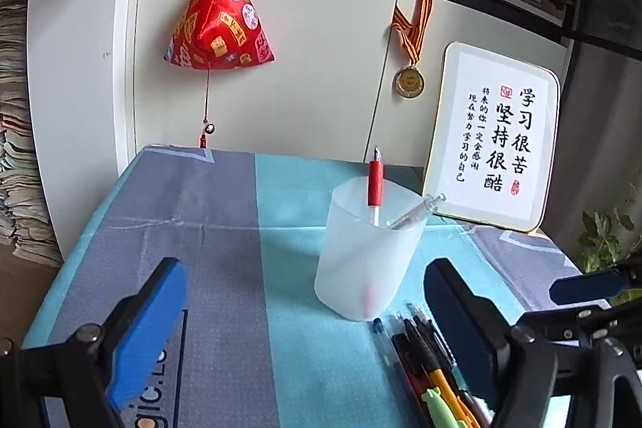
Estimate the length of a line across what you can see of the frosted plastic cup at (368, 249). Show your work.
Real span ≈ 6.6 cm
Edge pixels: (324, 241), (410, 258)
Span in pixels = √((410 − 324)² + (258 − 241)²) = 88 px
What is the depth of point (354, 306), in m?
0.26
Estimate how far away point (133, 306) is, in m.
0.08
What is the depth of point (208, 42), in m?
0.48
